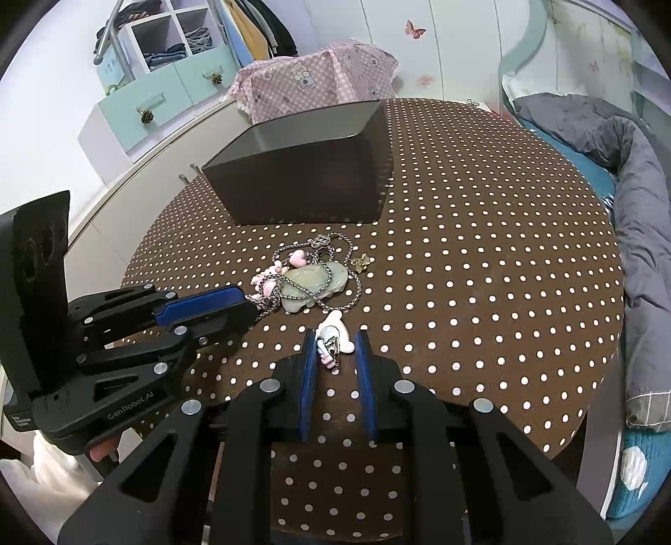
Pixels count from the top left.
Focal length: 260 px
- Estimate depth: the metal clip @ (333, 340). Roughly is fine.
- 13 cm
- Does point (244, 230) appear deeper in the image than the pink checked bear-print cloth @ (318, 80)? Reply YES or NO.
- NO
- Measure the pink checked bear-print cloth @ (318, 80) to the metal clip @ (333, 340), straight line. Roughly is fine.
- 102 cm
- How far into the scene is the small brass charm @ (361, 261), counting from the camera? Roughly is fine.
- 16 cm
- For this image, determine the depth of point (263, 406). Roughly is fine.
- 7 cm
- Say the depth of point (175, 248). Roughly is fine.
- 25 cm
